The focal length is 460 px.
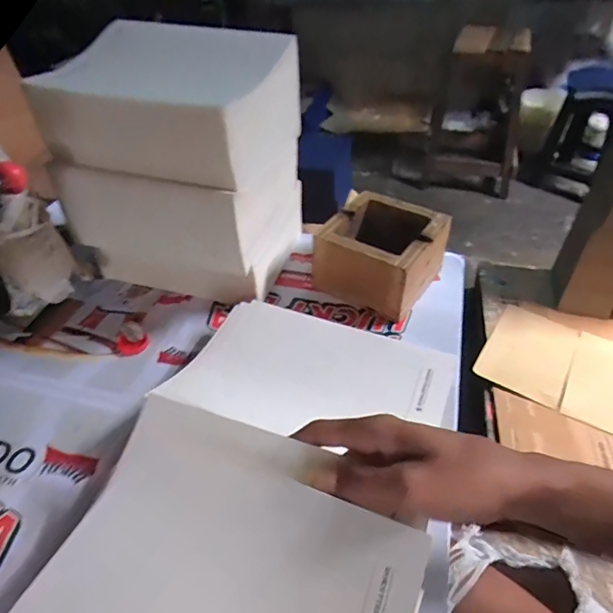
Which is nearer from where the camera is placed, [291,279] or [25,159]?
[25,159]

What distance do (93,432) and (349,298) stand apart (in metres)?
0.31

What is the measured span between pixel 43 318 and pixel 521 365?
3.866 ft

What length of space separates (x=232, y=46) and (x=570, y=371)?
120.5cm

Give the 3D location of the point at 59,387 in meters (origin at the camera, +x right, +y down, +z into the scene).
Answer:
(-0.250, 0.082, 0.469)

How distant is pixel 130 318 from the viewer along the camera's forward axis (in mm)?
533

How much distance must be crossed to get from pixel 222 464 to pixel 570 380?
121.4cm

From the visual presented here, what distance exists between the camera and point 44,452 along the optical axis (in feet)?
1.36

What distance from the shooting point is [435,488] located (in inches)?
10.08

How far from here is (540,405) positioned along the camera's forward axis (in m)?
1.19

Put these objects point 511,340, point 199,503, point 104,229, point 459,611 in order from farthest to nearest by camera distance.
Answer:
point 511,340, point 104,229, point 459,611, point 199,503

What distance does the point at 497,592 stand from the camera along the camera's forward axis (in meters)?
0.45

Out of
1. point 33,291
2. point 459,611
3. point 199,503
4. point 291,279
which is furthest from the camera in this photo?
point 291,279

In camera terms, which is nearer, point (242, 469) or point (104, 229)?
point (242, 469)

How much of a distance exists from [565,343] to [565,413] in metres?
0.27

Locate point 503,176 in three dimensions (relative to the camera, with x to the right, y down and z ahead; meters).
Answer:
(1.127, -0.743, 2.640)

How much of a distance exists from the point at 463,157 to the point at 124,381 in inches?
99.09

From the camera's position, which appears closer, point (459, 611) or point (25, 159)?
point (459, 611)

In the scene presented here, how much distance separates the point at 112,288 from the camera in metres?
0.58

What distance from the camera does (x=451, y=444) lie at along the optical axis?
273mm

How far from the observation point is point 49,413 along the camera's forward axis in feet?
1.46

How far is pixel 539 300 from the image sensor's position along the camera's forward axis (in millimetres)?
1764

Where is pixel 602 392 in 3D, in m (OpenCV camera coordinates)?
(0.782, 0.229, 1.225)
